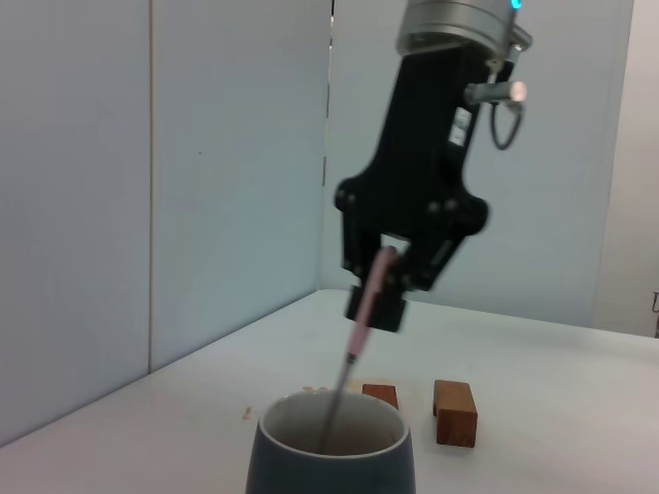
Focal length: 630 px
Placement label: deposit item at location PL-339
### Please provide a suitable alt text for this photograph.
A black robotic gripper holds a slender pink and grey object over an open, dark-sided container.

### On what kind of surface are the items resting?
A plain white tabletop

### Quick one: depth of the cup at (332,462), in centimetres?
Approx. 29.1 centimetres.

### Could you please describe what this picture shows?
A robotic arm is lowering a thin stick-like object into a round container, with brown blocks nearby and pale panels in the background.

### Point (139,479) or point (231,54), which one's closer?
Point (139,479).

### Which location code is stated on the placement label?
PL-339

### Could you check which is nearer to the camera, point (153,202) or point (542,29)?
Point (153,202).

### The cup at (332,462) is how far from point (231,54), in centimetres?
Approx. 52.2 centimetres.

